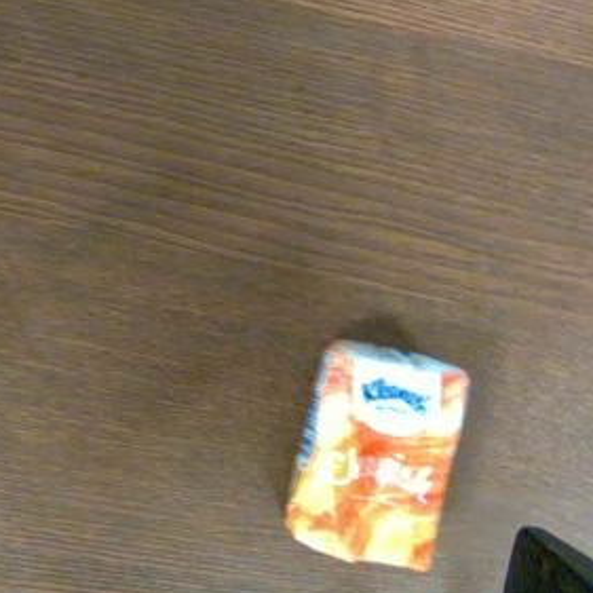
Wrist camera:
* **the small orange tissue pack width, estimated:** 5.2 cm
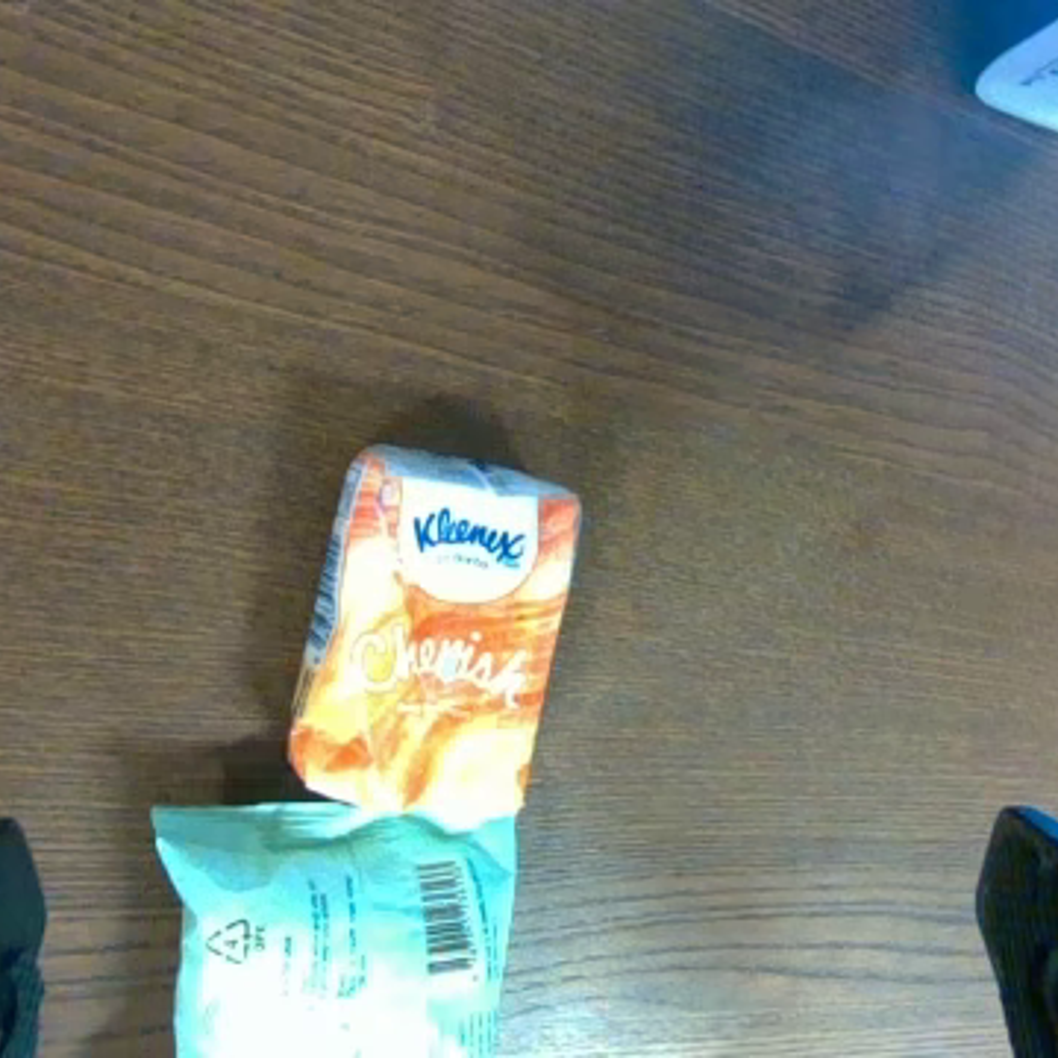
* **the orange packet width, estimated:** 5.3 cm
